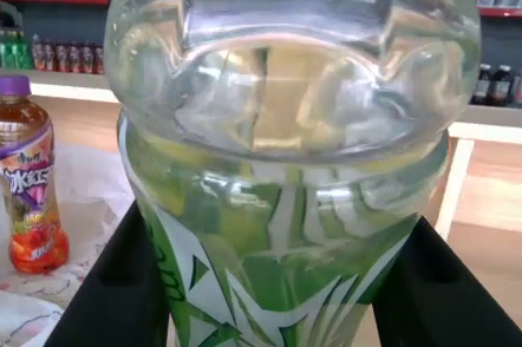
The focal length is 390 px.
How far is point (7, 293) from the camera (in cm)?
41.3
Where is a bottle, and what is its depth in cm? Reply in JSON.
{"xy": [18, 122], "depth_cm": 38.7}
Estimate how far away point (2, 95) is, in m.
0.388
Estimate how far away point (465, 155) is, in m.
0.480
